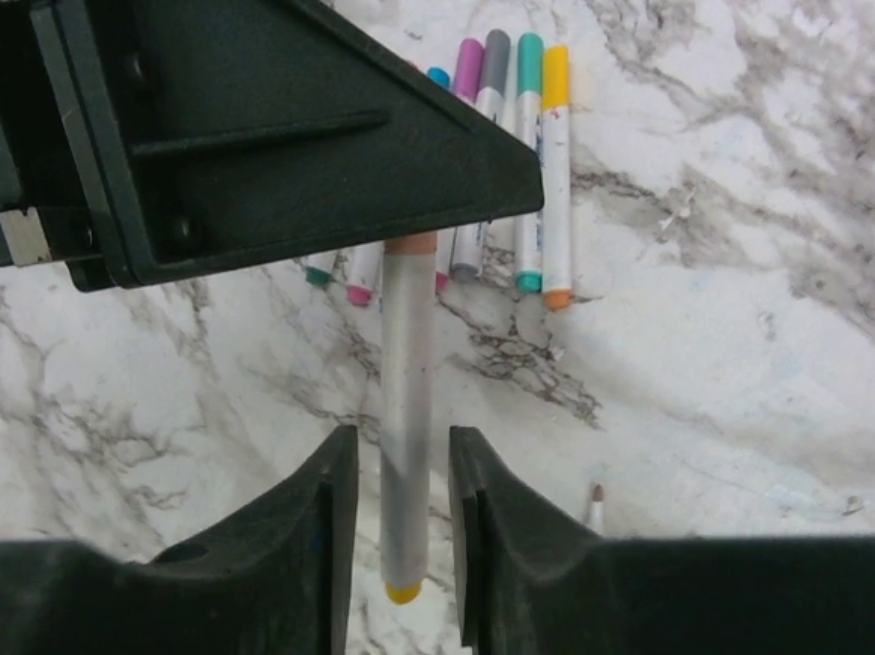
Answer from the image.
1. What's the fingertip-to-target distance if the target is the green cap near <531, 45>? Round it.
0.22 m.
